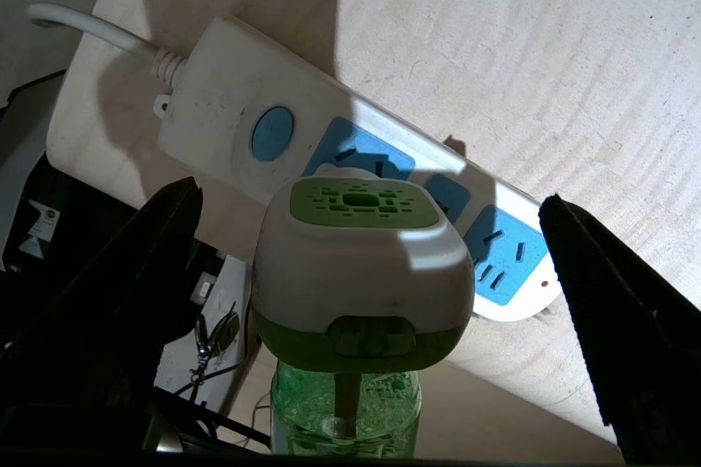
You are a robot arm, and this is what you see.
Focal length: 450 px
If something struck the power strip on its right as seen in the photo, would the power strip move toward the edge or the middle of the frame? The edge
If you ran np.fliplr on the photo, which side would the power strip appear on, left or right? Right
